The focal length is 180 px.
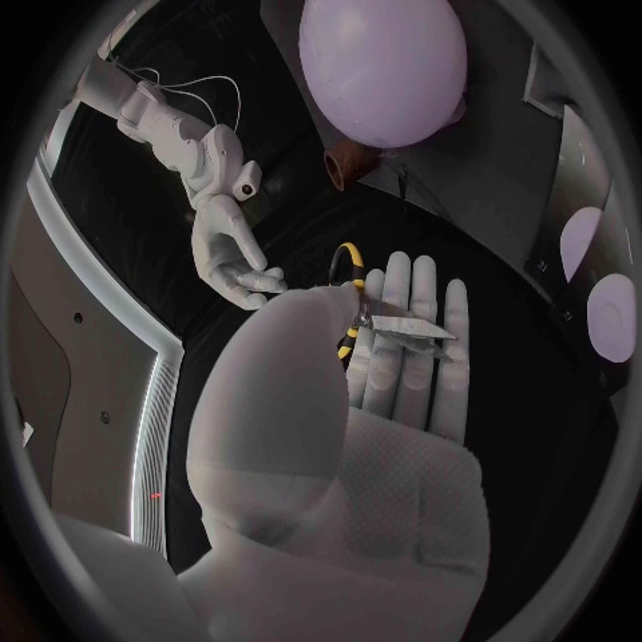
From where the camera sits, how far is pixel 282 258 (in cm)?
106.4

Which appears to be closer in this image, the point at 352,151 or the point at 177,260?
the point at 352,151

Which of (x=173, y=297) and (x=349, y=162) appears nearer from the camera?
(x=349, y=162)

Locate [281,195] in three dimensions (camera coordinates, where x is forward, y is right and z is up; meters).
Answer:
(1.078, -0.272, 0.666)

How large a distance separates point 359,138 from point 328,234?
0.843 metres

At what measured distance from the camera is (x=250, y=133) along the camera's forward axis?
2.642ft

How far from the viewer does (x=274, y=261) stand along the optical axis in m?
1.091

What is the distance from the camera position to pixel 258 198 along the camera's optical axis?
103.9cm

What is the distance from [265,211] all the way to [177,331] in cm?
112.7

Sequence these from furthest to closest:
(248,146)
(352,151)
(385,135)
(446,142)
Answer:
(248,146), (352,151), (446,142), (385,135)

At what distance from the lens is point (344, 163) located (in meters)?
0.317

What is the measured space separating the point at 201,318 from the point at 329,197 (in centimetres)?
125.3

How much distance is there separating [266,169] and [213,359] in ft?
3.323

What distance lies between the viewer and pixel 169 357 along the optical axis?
1137mm

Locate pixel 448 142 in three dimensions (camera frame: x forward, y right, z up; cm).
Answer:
(16.8, 17.5, 19.8)

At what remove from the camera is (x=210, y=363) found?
3.303 feet

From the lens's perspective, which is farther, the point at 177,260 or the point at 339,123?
the point at 177,260

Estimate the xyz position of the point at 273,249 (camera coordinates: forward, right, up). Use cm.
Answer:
(118.3, -33.7, 39.5)

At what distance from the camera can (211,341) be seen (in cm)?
111.2

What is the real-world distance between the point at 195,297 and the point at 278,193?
892 millimetres

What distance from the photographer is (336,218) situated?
100.8 cm

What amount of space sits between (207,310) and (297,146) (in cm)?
118.2

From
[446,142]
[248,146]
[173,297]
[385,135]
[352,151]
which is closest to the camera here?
[385,135]
